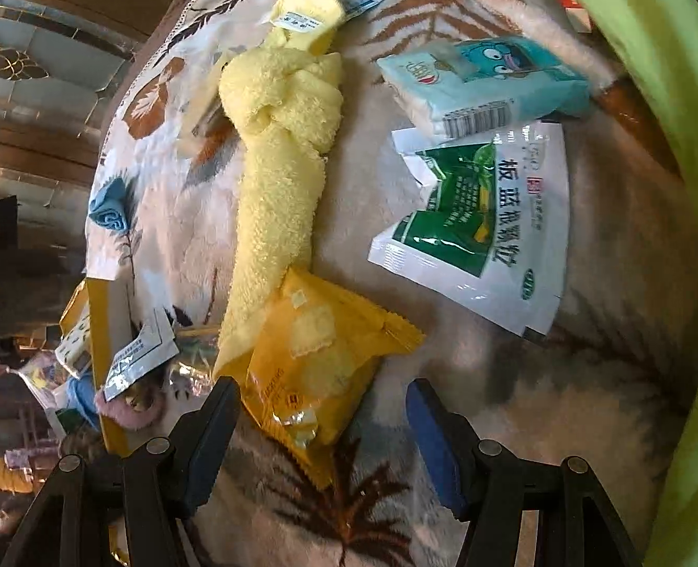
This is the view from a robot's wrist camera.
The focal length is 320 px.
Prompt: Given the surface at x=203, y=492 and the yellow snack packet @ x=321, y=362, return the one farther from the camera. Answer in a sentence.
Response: The yellow snack packet @ x=321, y=362 is deeper.

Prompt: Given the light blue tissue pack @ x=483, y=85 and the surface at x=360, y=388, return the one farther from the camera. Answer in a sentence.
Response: The surface at x=360, y=388 is deeper.

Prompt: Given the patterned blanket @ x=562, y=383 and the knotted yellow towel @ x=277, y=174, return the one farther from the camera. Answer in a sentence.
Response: The knotted yellow towel is deeper.

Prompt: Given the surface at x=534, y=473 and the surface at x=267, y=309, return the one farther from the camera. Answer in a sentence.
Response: The surface at x=267, y=309 is deeper.

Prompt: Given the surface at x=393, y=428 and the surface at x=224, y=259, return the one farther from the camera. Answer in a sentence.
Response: The surface at x=224, y=259 is deeper.

